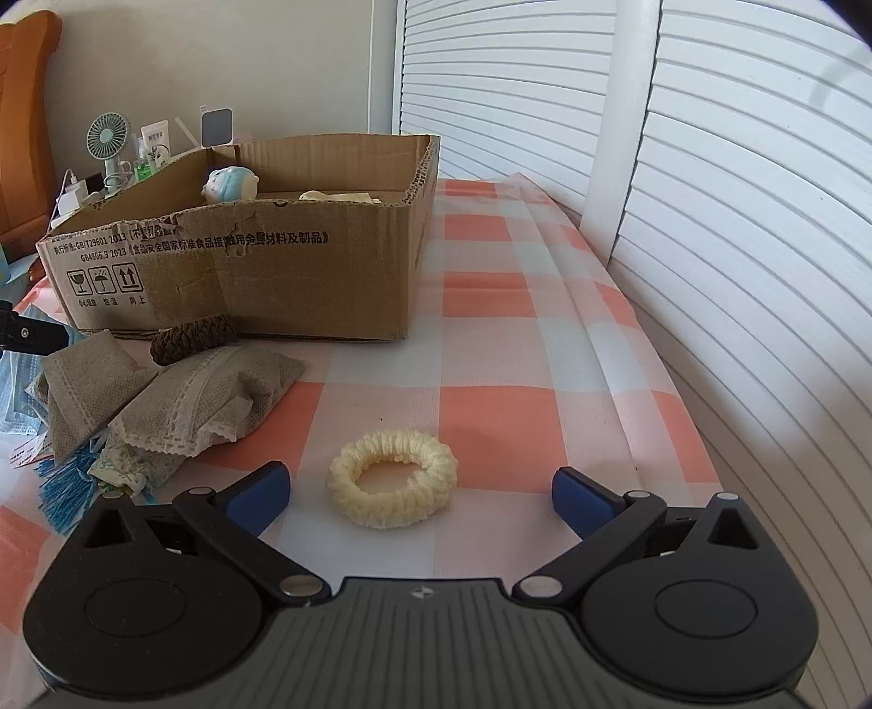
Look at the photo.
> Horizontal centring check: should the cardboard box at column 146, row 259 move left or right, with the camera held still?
Right
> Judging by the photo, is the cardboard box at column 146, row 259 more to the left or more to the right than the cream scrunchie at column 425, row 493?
Left
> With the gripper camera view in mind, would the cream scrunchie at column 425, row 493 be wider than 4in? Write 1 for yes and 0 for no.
0
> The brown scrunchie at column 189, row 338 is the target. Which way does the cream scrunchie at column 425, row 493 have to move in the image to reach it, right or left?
Left
